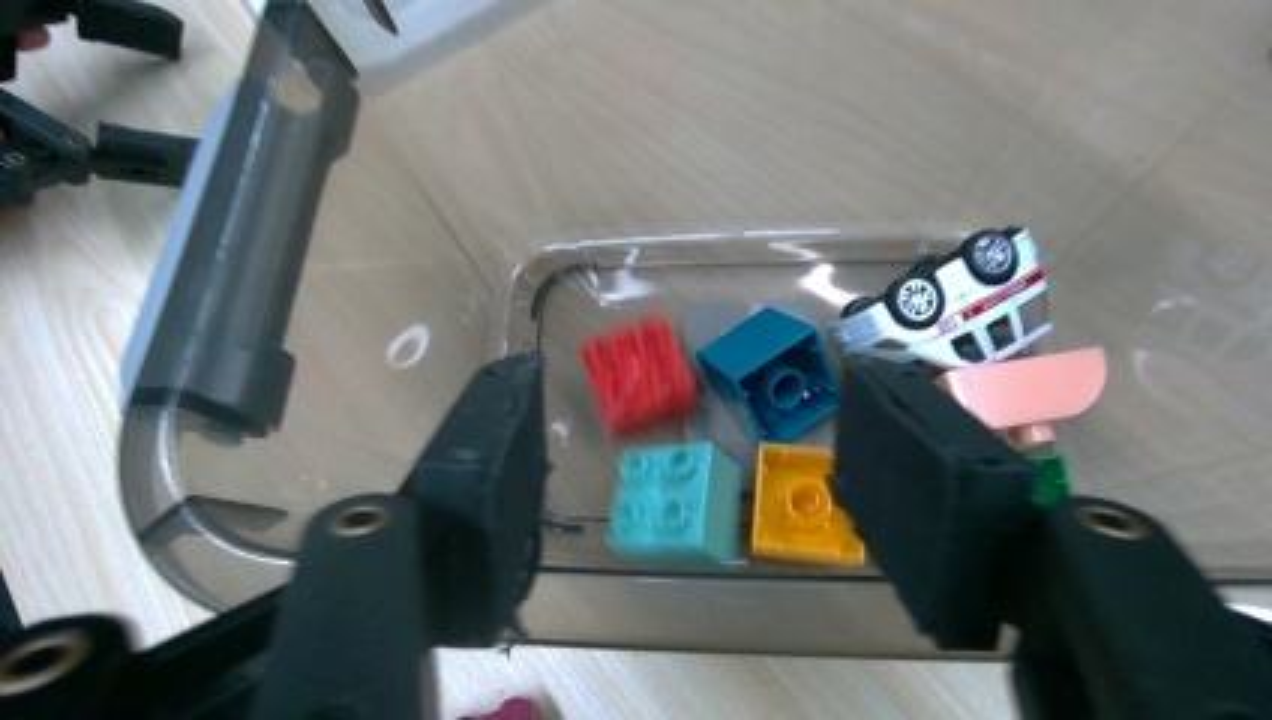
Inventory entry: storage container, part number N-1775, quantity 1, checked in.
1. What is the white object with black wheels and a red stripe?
It is a toy car.
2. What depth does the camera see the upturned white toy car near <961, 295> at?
7.6 inches
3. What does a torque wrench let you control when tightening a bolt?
How much torque is applied
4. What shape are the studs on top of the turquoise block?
The studs on the turquoise block are round.
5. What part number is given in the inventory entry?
The part number is N-1775.
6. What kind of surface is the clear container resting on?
A light wood-grain surface
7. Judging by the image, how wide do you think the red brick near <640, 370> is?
1.3 inches
